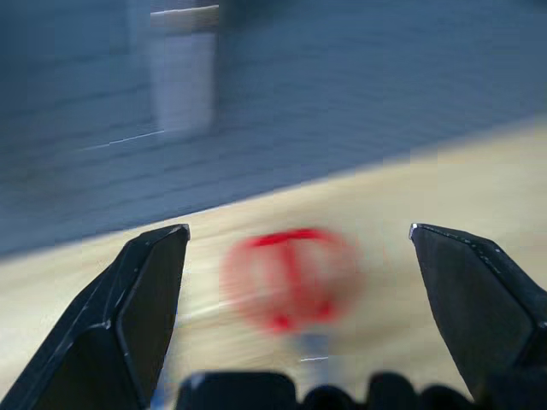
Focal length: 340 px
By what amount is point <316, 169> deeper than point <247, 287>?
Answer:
approximately 0.057 metres
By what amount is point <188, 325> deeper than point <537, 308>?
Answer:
approximately 0.184 metres
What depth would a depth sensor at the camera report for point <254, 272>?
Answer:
approximately 0.268 metres
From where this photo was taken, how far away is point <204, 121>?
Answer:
approximately 0.246 metres
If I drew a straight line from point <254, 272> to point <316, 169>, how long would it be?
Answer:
approximately 0.114 metres
